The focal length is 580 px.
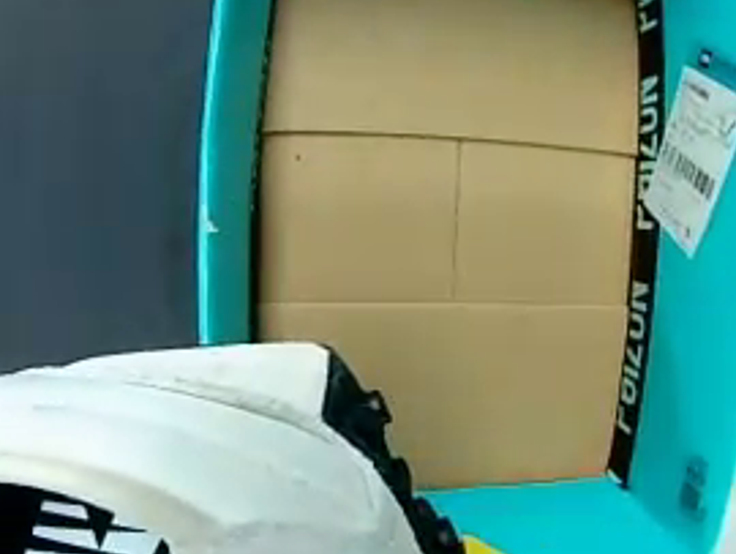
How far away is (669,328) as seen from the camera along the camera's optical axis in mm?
344

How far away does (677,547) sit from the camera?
0.296 meters

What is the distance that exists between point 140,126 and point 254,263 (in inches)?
4.98

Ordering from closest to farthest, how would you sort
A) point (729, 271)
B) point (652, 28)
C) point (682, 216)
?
point (729, 271)
point (682, 216)
point (652, 28)

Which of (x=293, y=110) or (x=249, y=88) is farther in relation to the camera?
(x=293, y=110)

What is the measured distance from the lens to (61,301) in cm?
37.1

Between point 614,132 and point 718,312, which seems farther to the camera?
point 614,132

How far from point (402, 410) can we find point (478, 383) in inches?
2.30

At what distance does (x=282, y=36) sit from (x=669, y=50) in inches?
10.46

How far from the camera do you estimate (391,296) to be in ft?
1.274

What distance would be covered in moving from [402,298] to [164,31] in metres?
0.254

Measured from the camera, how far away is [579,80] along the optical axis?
38.3 centimetres

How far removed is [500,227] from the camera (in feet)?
1.286

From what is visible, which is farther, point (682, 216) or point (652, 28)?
point (652, 28)

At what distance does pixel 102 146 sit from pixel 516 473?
15.26 inches

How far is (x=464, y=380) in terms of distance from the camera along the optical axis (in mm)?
399

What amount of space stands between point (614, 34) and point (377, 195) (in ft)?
0.725

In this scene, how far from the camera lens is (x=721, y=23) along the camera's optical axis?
0.910 feet

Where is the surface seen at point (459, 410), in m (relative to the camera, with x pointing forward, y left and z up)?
(0.400, -0.065, -0.096)

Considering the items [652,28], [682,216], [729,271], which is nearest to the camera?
[729,271]

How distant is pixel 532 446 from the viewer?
0.408m

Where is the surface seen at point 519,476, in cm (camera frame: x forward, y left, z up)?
(40.9, -11.5, -15.2)

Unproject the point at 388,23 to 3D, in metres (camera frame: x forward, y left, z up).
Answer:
(0.368, -0.011, 0.175)
